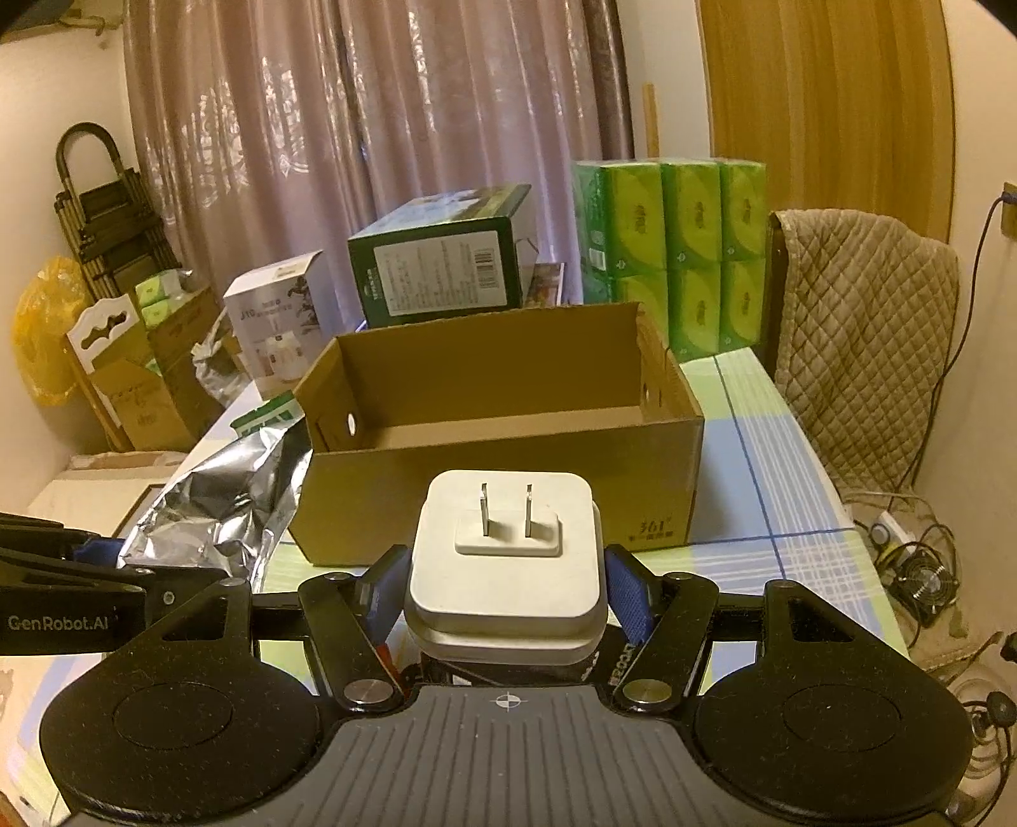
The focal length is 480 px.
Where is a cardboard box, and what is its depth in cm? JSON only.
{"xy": [584, 392], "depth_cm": 52.4}
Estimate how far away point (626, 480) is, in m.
0.325
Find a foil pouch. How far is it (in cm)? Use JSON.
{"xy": [227, 512], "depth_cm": 17.1}
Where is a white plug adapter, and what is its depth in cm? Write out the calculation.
Pixel: (506, 578)
Edges: (412, 565), (603, 570)
Apparent span = sqrt((603 - 412)**2 + (570 - 565)**2) = 191 px
Real span ~ 5.0 cm
Depth = focal length * real span / apparent span = 480 * 5.0 / 191 = 12.6 cm
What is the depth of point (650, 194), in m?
0.468
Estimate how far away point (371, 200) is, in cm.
138.5
